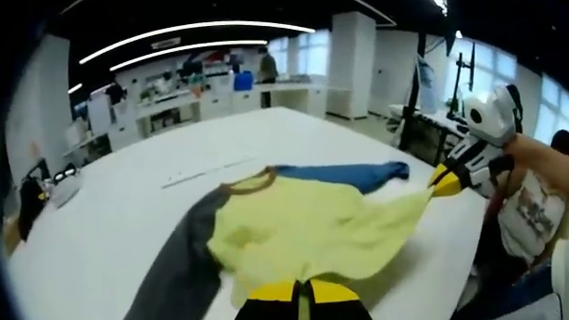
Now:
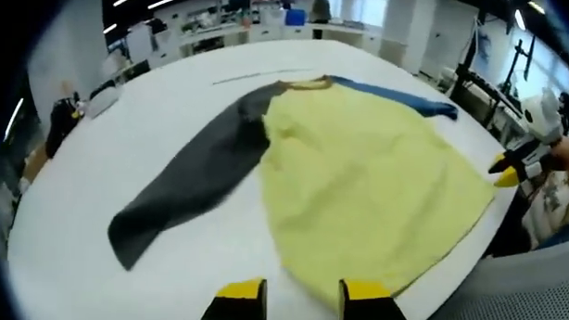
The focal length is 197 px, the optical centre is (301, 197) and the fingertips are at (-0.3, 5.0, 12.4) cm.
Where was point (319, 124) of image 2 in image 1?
[266, 232]
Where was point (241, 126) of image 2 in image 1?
[192, 254]
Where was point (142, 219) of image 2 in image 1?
out of view
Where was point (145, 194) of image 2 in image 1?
out of view
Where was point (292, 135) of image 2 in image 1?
[242, 250]
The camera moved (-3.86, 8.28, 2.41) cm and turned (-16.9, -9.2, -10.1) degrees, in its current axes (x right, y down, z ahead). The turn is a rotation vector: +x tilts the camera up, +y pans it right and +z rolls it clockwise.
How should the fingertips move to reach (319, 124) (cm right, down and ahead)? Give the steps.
In image 1: (266, 232)
Lens distortion: too large to triangulate
Depth by eye ≈ 28.4 cm
Right of the camera ≈ 2.7 cm
Down from the camera ≈ -11.1 cm
From the fingertips = (right, down, depth) - fingertips = (2.7, -11.1, 28.4) - (-0.3, 5.0, 12.4) = (3.0, -16.1, 16.0) cm
Between the fingers? no
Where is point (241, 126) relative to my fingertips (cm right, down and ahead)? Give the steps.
In image 1: (192, 254)
Lens distortion: too large to triangulate
Depth by eye ≈ 26.7 cm
Right of the camera ≈ -8.9 cm
Down from the camera ≈ -10.5 cm
From the fingertips = (right, down, depth) - fingertips = (-8.9, -10.5, 26.7) - (-0.3, 5.0, 12.4) = (-8.6, -15.5, 14.3) cm
Between the fingers? no
